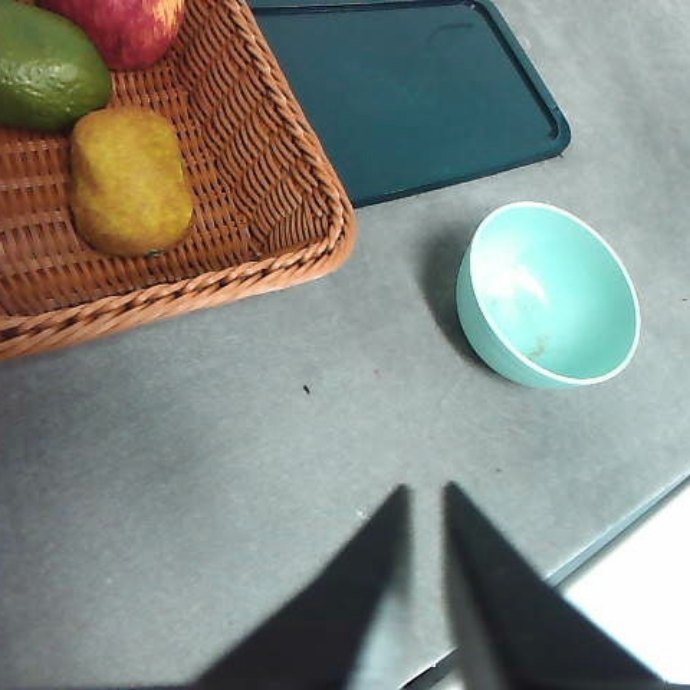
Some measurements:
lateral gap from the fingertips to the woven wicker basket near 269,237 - 89 millimetres left
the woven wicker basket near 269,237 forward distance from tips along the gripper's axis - 252 millimetres
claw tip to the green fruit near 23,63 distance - 294 millimetres
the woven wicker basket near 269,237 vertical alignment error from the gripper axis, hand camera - 1 millimetre up
